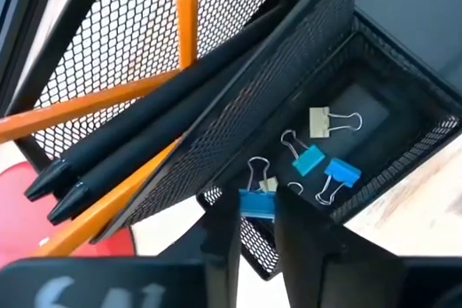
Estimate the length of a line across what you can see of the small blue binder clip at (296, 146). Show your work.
True size ~ 2.5 cm
Opposite edges: (283, 131), (314, 166)
Size in the image = sqrt((314 - 283)**2 + (166 - 131)**2) = 47 px
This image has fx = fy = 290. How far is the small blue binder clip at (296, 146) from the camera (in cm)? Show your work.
Distance from the camera = focal length * true size / size in the image = 290 * 2.5 / 47 = 15.4 cm
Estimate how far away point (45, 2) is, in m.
0.220
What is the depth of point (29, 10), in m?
0.217
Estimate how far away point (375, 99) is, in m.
0.140
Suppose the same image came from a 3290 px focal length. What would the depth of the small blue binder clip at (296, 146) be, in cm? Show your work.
Distance from the camera = focal length * true size / size in the image = 3290 * 2.5 / 47 = 175.0 cm
